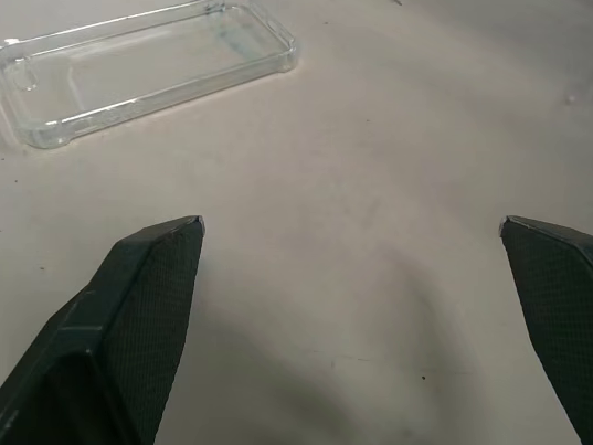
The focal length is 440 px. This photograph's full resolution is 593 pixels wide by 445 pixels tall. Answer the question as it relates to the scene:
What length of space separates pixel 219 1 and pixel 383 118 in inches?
4.61

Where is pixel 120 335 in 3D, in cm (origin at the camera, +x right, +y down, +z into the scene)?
(-2.5, 1.6, 6.4)

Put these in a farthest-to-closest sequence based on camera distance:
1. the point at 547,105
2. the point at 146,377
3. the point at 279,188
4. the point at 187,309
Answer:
the point at 547,105 > the point at 279,188 > the point at 187,309 > the point at 146,377

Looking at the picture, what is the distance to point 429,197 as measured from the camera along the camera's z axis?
0.503 feet

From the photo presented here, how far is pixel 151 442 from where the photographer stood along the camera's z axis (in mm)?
72

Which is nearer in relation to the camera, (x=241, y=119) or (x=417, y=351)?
(x=417, y=351)

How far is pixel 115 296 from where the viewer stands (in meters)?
0.065

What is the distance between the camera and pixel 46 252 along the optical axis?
0.130 m

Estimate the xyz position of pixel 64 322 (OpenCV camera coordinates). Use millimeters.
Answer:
(-33, 14, 62)

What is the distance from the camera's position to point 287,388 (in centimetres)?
11.1

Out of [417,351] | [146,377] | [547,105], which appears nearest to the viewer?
[146,377]

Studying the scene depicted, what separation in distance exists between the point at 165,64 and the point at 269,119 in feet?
0.188

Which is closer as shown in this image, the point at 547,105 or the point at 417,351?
the point at 417,351

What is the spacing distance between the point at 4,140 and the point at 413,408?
163 mm

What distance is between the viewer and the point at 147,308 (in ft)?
0.236

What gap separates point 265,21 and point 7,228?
0.152 meters

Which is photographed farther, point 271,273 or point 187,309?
point 271,273

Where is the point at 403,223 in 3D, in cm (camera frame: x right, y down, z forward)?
(3.6, 0.0, 14.6)

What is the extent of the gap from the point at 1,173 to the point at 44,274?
4.9 centimetres

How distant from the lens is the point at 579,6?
0.830 ft

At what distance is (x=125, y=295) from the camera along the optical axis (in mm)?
66

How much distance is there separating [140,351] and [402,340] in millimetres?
76

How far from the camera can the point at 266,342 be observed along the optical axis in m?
0.118
